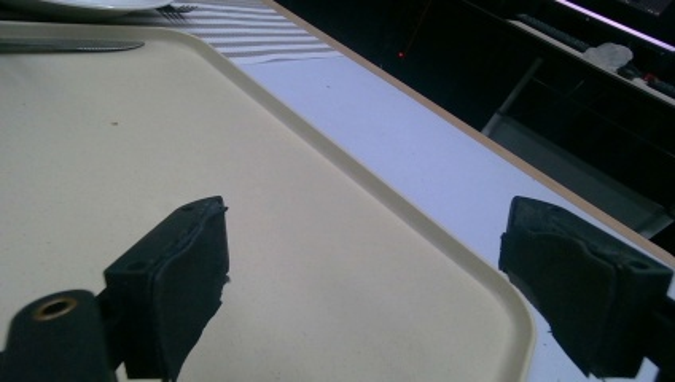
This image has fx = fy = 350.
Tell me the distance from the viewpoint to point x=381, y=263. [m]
0.210
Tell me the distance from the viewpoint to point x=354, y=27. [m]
1.603
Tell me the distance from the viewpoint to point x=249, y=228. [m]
0.194
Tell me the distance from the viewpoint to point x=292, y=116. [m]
0.284
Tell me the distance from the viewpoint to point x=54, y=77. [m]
0.227
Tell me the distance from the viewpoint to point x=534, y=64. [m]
1.423
